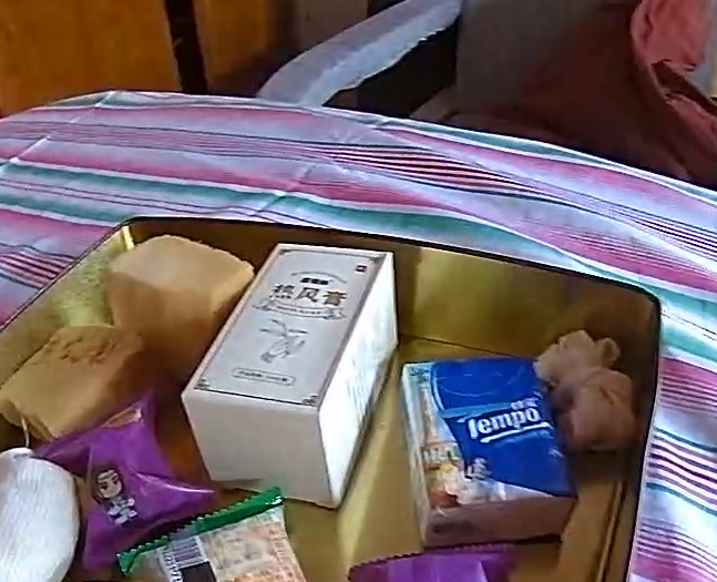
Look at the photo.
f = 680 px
Input: Estimate the camera's range to the spot at pixel <269, 490>. (in centimeters) Answer in JSON.
Output: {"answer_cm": 23.1}
Input: Give the depth of the spot at pixel <688, 339> relative to the camera. (in centimeters) Answer in JSON.
Output: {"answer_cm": 29.1}
Input: Of the spot at pixel <41, 283> and the spot at pixel <243, 269>, is the latter farther from the camera? Answer in JSON.
Output: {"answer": false}
